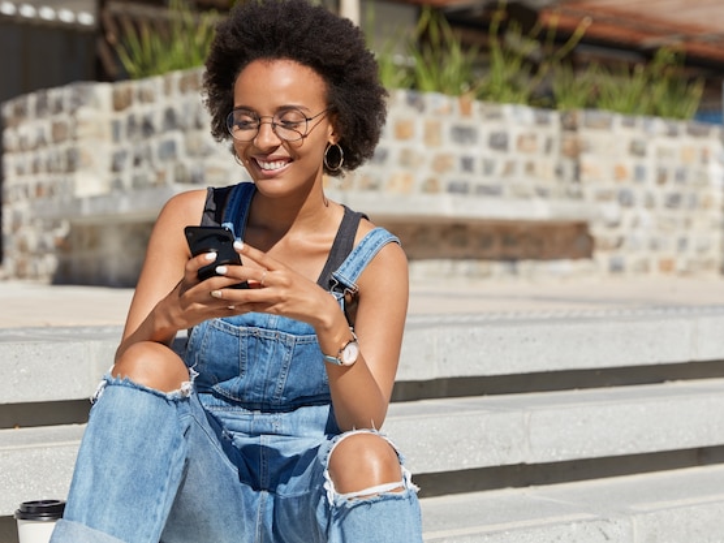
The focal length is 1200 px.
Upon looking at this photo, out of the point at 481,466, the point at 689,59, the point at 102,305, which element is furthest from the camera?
the point at 689,59

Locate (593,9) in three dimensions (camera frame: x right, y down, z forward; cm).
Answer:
(243, -275, 1260)

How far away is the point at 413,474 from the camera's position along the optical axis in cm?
360

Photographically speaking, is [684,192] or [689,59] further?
[689,59]

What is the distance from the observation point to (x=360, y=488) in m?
2.39

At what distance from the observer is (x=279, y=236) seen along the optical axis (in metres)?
2.94

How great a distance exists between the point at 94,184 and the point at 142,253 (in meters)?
1.13

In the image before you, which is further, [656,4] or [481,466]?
[656,4]

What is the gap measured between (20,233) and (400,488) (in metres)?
8.84

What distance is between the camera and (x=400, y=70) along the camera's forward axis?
9.78 meters

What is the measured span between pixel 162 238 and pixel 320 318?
0.56 m

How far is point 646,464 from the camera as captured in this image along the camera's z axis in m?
4.14

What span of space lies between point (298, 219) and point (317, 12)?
1.63ft

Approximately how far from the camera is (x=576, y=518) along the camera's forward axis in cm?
338

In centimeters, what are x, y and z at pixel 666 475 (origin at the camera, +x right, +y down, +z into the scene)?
(104, 70, 412)

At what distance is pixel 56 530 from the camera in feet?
7.67

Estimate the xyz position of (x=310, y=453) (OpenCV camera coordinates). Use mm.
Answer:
(-111, 394, 2603)

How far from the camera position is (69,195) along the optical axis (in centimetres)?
961

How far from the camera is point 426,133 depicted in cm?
953

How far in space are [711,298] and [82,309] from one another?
3.74 meters

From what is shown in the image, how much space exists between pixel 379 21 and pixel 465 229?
145 inches

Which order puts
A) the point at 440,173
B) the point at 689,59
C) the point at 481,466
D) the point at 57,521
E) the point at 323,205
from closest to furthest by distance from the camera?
1. the point at 57,521
2. the point at 323,205
3. the point at 481,466
4. the point at 440,173
5. the point at 689,59

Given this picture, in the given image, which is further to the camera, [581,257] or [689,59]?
[689,59]
